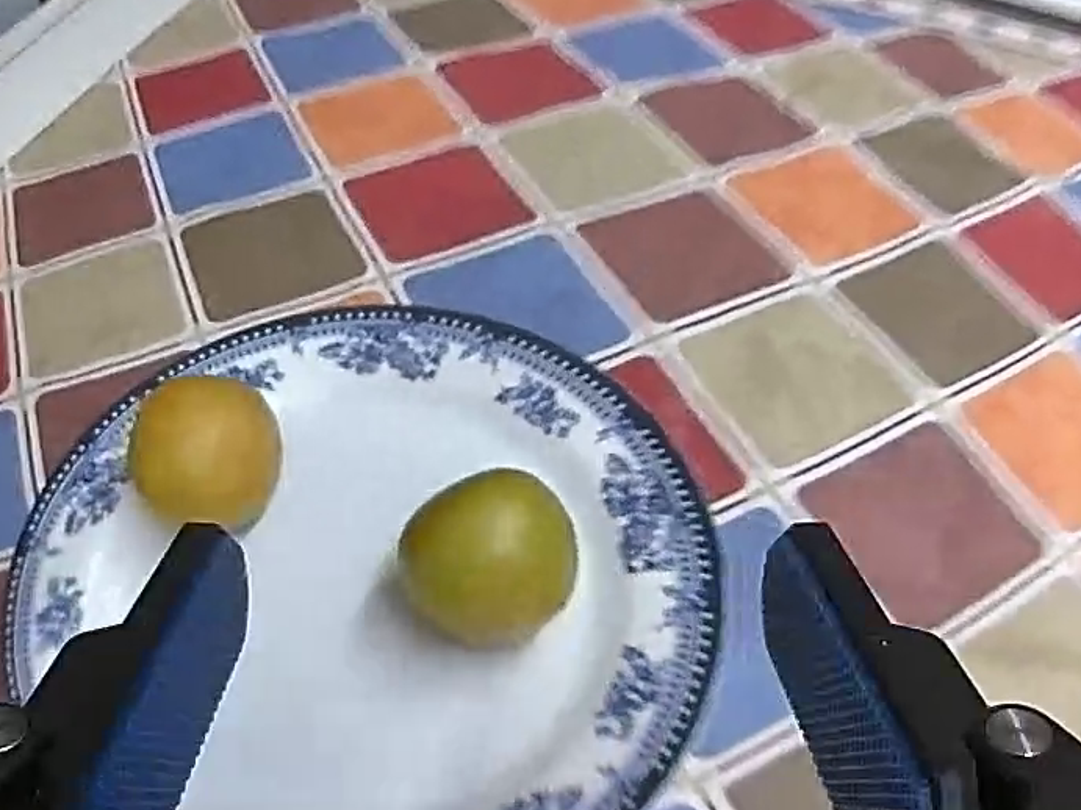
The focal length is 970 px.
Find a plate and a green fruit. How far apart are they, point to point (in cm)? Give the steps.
Plate: pixel (390, 777), depth ≈ 23.4 cm
Green fruit: pixel (485, 552), depth ≈ 24.2 cm
Difference across the image ≈ 6.9 cm
Depth difference = 24.2 − 23.4 = 0.8 cm
Distance = √(difference across the image² + depth difference²) = √(6.9² + 0.8²) = 6.9 cm
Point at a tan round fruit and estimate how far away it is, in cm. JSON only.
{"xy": [207, 440], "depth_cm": 27.2}
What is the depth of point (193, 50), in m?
0.53
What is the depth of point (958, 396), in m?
0.33
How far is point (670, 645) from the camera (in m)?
0.25
